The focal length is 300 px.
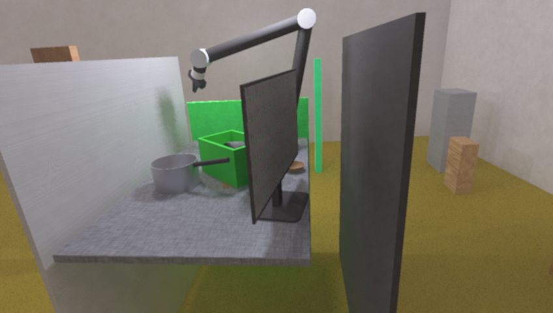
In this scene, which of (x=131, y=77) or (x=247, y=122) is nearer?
(x=247, y=122)

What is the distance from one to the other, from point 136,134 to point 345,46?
1.177 metres

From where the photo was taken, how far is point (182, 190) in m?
1.268

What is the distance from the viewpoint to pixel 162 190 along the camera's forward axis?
4.144 feet

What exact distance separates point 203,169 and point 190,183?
204 millimetres

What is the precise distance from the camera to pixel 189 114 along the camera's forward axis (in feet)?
6.547

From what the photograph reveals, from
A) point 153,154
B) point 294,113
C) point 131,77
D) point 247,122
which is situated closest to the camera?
point 247,122

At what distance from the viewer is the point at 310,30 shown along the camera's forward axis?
59.89 inches

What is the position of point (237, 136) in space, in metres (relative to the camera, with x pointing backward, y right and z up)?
(-1.517, -0.195, 0.100)

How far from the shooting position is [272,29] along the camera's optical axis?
1.507 metres

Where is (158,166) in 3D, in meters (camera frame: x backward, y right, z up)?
(-1.360, -0.534, -0.046)

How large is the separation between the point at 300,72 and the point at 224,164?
0.654 m

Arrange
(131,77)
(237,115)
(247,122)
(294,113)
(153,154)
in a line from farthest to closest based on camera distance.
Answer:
(237,115) > (153,154) > (131,77) > (294,113) > (247,122)

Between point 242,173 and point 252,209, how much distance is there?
0.497 meters

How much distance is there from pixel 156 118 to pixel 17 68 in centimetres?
78.0

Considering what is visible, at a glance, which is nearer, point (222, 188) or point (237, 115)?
point (222, 188)

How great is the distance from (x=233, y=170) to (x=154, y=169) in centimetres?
31.9

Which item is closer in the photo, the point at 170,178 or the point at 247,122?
the point at 247,122

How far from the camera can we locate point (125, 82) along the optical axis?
52.91 inches

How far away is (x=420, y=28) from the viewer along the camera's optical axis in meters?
0.608

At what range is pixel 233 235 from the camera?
95.4 cm

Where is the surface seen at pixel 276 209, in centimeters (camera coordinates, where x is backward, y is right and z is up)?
(-107.2, 0.1, -18.9)

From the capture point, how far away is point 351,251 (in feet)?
5.176
